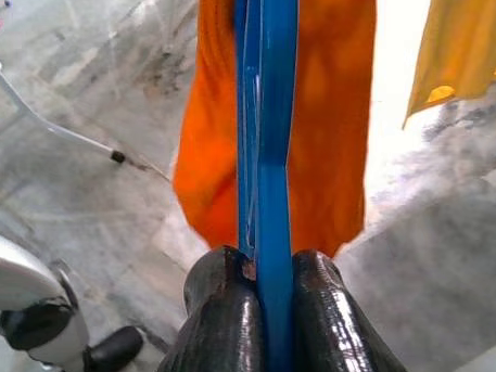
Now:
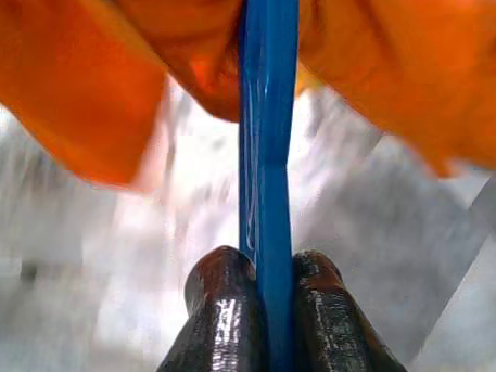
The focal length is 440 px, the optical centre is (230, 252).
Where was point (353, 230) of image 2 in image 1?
[428, 241]
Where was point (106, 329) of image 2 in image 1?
[168, 235]
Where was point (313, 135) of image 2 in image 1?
[427, 137]
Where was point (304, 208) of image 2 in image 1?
[390, 202]
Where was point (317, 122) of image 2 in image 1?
[437, 126]
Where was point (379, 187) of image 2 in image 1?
[471, 211]
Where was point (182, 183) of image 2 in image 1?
hidden
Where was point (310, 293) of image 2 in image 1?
on the gripper
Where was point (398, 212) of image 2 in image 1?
[480, 242]
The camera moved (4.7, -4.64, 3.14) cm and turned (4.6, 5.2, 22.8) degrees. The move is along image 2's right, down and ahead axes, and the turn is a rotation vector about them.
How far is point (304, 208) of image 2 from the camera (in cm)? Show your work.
Match in image 1: (390, 202)
Lens distortion: small
Corrected for the turn = (390, 202) rotated by (-4.6, -5.2, -22.8) degrees = (322, 189)
Parallax in y = 189 - 208 = -19 px
Pixels from centre = 189 - 252 = -63 px
Depth = (focal length · move down - pixels from centre · move ahead) / parallax = (440 · (-4.64) - (-63) · 3.14) / (-19) = (-2041.6 - (-197.82)) / (-19) = -1843.78 / (-19) = 97.0 cm
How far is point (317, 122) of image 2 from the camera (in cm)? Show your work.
Match in image 1: (437, 126)
Lens distortion: small
Corrected for the turn = (437, 126) rotated by (-4.6, -5.2, -22.8) degrees = (333, 108)
Parallax in x = 333 - 317 = 16 px
Pixels from centre = 333 - 230 = 103 px
Depth = (focal length · move right - pixels from centre · move ahead) / parallax = (440 · 4.7 - 103 · 3.14) / 16 = (2068 - 323.42) / 16 = 1744.58 / 16 = 109.0 cm
